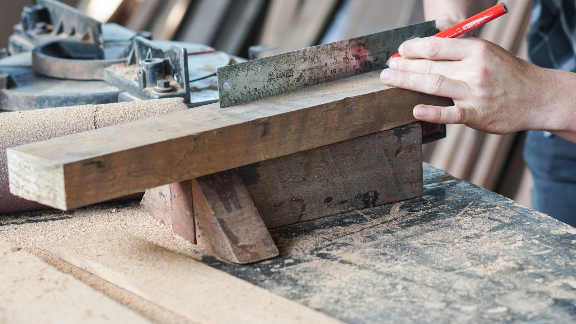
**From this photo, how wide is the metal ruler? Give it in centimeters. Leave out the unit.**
3.5

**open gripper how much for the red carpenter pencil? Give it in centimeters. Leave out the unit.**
1.2

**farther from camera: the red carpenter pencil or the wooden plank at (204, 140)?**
red carpenter pencil

